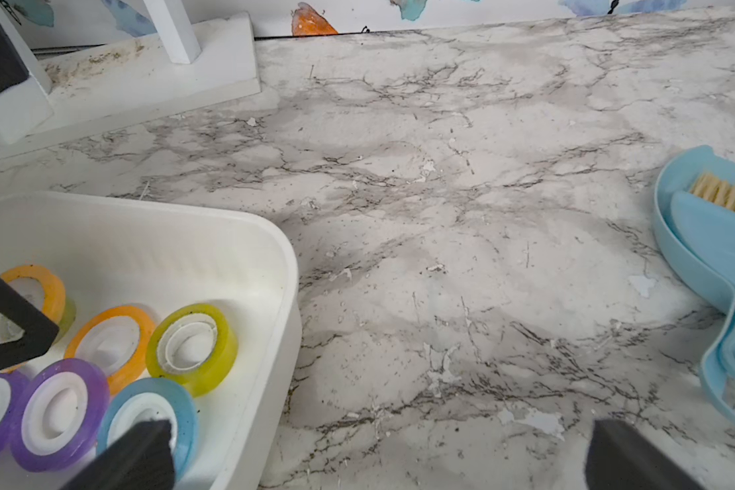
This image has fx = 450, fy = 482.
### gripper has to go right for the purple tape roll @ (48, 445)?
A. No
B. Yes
A.

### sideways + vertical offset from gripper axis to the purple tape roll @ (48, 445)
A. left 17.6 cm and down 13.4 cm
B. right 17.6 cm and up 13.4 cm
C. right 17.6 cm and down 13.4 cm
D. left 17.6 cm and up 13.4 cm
A.

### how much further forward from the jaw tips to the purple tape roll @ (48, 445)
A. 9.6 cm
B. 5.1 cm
A.

